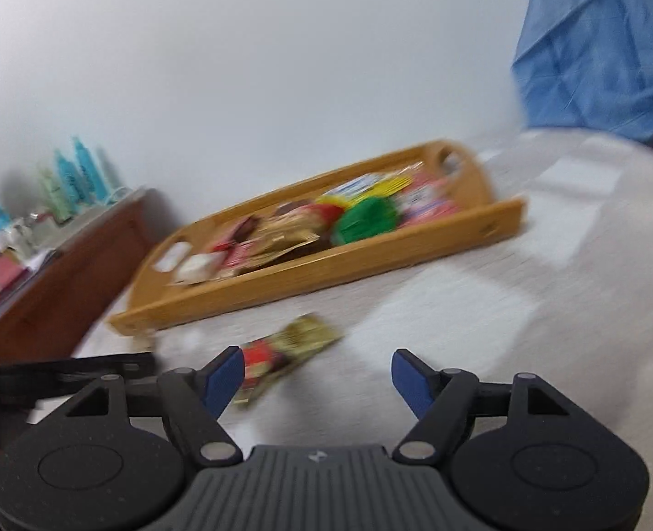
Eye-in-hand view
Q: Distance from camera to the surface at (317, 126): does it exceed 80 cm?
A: no
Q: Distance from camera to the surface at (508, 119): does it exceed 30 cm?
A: yes
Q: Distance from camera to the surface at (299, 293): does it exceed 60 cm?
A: no
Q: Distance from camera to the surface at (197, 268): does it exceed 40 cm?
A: no
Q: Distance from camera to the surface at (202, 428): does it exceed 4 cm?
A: yes
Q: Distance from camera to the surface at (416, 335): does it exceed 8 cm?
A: yes
